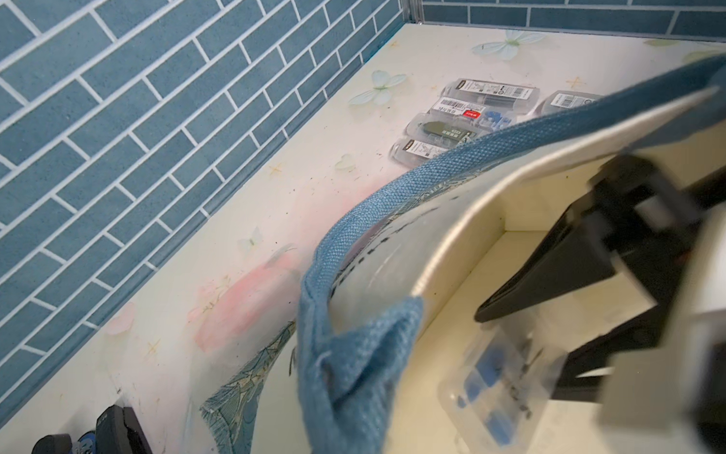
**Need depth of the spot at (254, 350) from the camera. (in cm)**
39.9 centimetres.

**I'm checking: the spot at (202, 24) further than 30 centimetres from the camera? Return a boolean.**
True

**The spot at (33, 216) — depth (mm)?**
411 millimetres.

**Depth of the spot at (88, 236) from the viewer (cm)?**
46.7 centimetres.

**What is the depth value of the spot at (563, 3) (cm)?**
62.1 centimetres.

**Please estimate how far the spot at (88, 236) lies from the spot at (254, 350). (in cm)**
31.4 centimetres.

